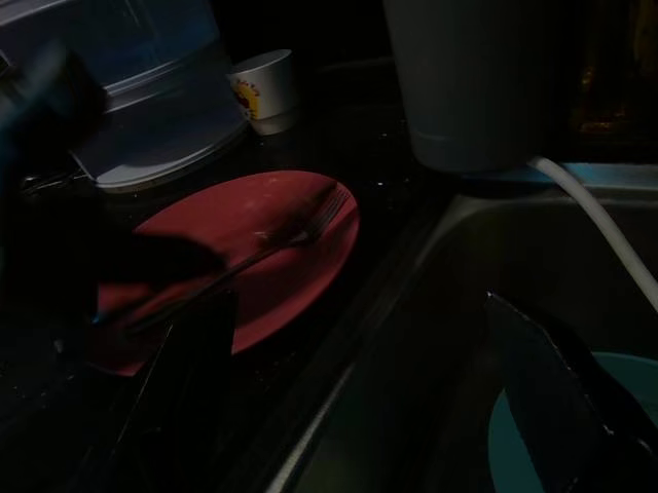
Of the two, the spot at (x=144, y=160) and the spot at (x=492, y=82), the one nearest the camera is the spot at (x=492, y=82).
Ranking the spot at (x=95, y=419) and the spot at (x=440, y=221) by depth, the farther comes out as the spot at (x=440, y=221).
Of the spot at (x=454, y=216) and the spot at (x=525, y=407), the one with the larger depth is the spot at (x=454, y=216).
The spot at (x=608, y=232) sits 0.29 meters from the camera.
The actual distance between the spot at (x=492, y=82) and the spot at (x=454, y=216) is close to 0.10 meters.
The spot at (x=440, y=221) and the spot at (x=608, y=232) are 0.12 meters apart.
